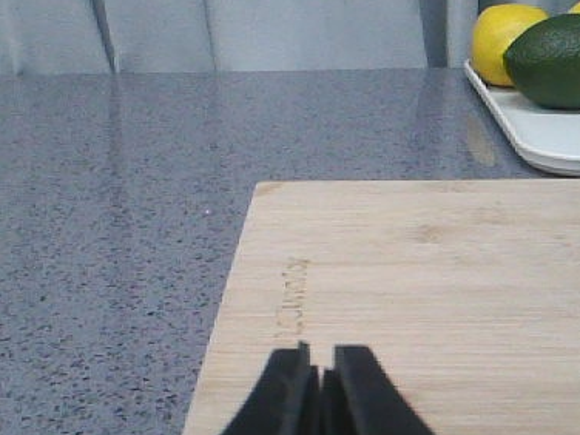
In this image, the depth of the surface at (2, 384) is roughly 0.262 meters.
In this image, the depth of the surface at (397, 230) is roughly 0.325 meters.
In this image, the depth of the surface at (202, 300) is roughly 0.309 meters.
